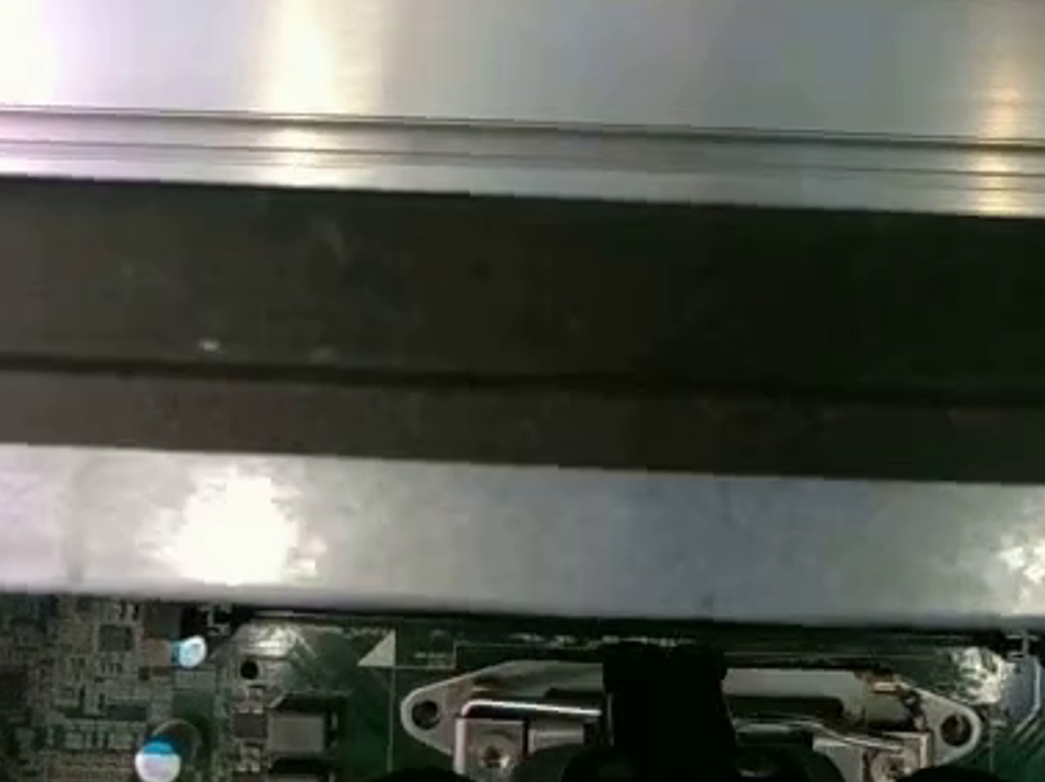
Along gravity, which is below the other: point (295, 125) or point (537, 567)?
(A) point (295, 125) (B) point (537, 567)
A

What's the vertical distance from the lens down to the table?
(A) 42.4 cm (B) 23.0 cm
B

